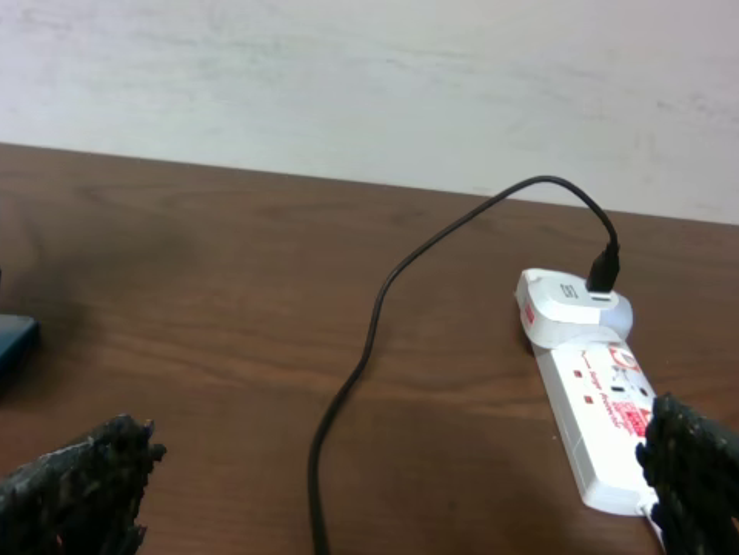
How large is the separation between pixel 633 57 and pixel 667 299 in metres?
0.254

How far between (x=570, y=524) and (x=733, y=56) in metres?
0.508

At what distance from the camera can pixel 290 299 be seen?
1.308 ft

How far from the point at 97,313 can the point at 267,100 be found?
11.82 inches

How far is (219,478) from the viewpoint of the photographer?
26.3 centimetres

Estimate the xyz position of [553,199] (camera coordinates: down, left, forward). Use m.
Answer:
(-0.095, -0.225, 0.603)

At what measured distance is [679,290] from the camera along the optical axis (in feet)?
1.506

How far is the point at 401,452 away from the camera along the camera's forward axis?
28.5 cm

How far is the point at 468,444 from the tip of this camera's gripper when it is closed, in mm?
217

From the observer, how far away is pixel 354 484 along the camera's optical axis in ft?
0.872

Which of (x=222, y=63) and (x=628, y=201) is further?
(x=628, y=201)

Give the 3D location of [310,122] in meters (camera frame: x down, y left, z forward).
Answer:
(-0.173, 0.066, 0.561)

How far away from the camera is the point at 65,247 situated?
1.431ft

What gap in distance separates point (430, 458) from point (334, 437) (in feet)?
0.184

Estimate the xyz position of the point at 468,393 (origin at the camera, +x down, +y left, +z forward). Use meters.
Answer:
(0.076, -0.066, 0.328)

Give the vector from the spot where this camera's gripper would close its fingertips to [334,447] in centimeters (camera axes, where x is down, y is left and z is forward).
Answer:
(6.2, 2.2, 19.0)

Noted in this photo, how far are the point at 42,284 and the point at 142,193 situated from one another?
0.568 ft

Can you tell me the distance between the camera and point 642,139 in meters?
0.547

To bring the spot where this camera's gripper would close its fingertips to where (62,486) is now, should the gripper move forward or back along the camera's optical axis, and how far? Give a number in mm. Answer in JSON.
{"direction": "back", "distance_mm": 22}

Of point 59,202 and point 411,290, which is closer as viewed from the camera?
point 411,290

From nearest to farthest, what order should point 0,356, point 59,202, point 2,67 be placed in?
point 0,356 → point 59,202 → point 2,67

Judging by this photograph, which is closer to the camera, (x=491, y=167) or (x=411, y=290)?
(x=411, y=290)

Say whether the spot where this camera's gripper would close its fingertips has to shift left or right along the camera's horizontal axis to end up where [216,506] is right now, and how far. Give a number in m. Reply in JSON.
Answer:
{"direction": "left", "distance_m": 0.078}

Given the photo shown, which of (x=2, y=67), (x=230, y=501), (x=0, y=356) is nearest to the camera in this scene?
(x=230, y=501)

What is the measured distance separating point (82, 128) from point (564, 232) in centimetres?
56.4

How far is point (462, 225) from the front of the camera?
0.533m

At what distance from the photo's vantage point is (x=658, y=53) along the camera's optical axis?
0.500 metres
